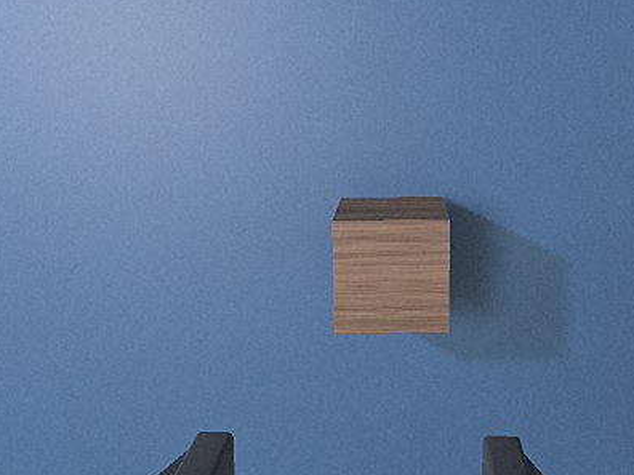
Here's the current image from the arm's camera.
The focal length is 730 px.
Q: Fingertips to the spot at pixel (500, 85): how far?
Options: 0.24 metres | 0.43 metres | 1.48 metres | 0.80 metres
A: 0.24 metres
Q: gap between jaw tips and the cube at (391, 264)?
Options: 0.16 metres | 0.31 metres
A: 0.16 metres
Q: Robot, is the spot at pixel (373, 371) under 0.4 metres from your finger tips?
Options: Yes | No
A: Yes
